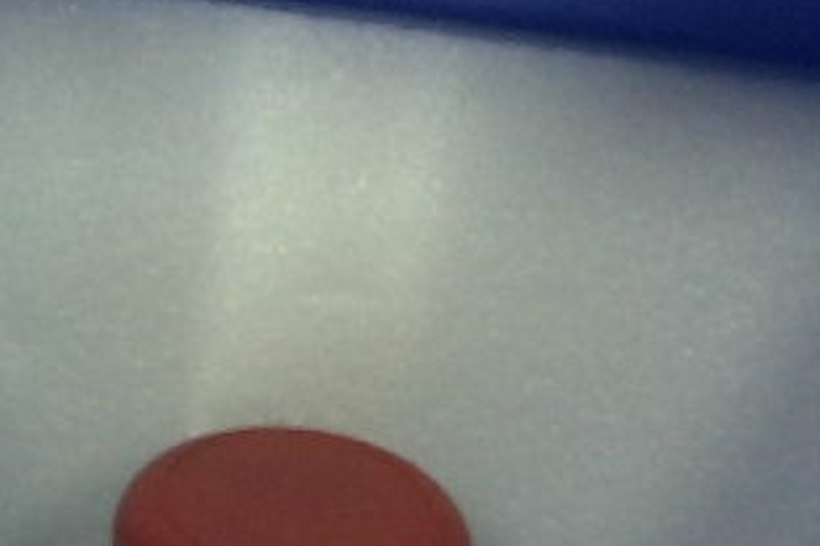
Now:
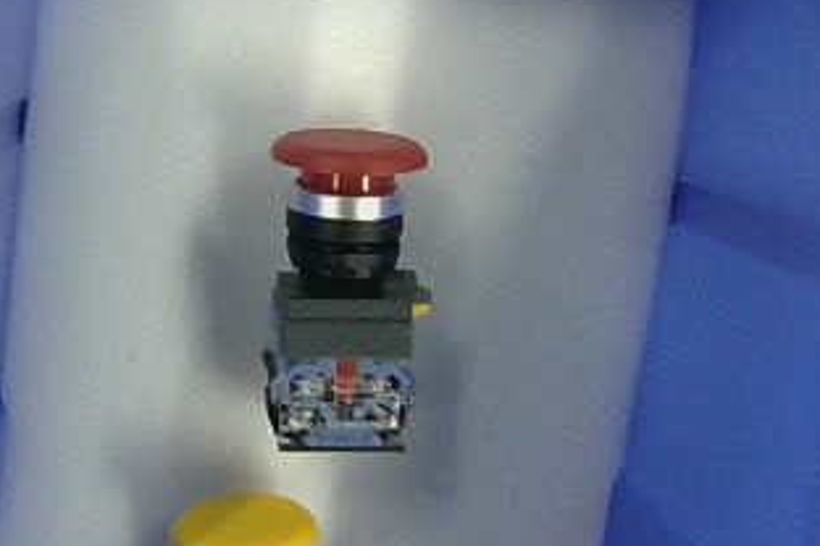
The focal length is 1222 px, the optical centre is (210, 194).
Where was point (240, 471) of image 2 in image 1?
out of view
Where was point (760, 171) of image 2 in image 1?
out of view
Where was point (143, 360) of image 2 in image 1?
out of view
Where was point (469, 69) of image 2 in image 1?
[565, 298]
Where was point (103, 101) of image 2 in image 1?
out of view
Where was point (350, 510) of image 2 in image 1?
out of view
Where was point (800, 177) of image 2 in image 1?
out of view
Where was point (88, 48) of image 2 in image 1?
out of view
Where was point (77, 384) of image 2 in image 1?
out of view
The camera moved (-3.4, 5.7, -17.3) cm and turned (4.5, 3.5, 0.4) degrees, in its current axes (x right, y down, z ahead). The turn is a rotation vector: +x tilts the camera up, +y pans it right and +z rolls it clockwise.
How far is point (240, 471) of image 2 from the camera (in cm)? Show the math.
Match in image 1: out of view, so can't triangulate
Depth by eye: about 33.4 cm
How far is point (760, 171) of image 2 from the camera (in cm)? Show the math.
Match in image 1: out of view, so can't triangulate
Depth by eye: about 28.7 cm
